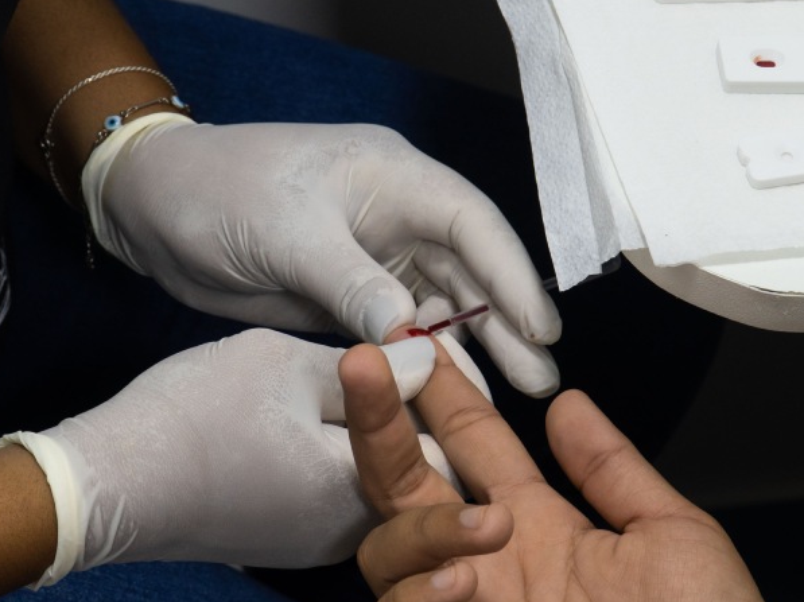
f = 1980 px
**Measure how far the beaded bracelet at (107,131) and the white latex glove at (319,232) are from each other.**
10cm.

